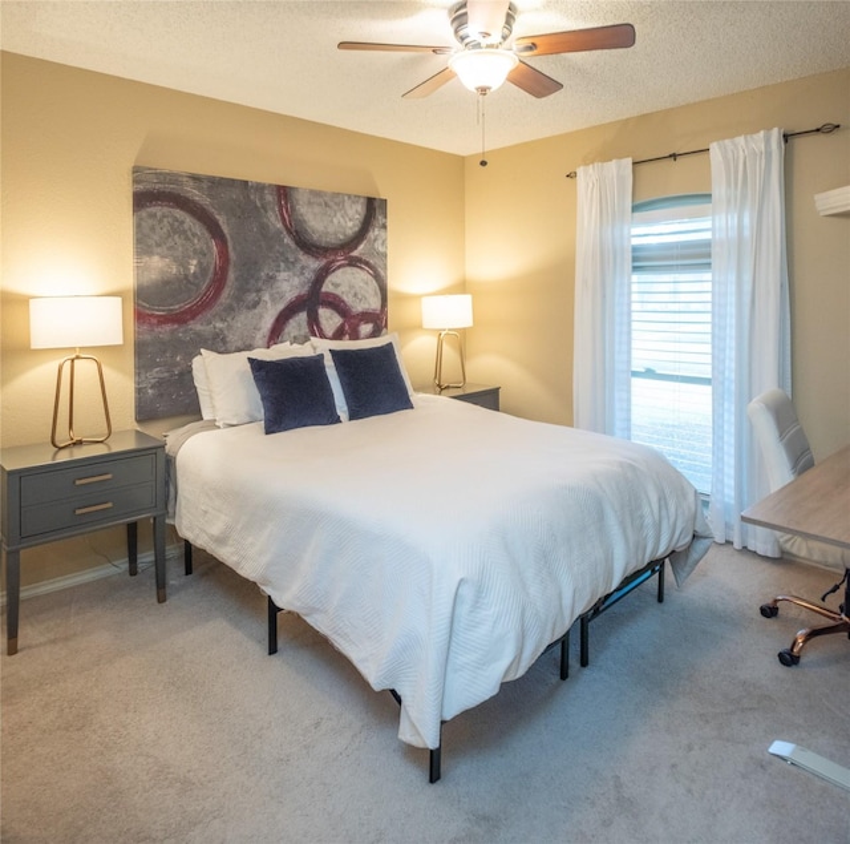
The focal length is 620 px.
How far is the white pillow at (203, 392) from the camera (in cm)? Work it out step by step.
Edges: (194, 356), (209, 420)
Physical size ≈ 36.8 cm
Apparent size = √((209 − 194)² + (420 − 356)²) = 66 px
Distance from the camera = focal length × physical size ÷ apparent size = 620 × 36.8 ÷ 66 = 345.7 cm
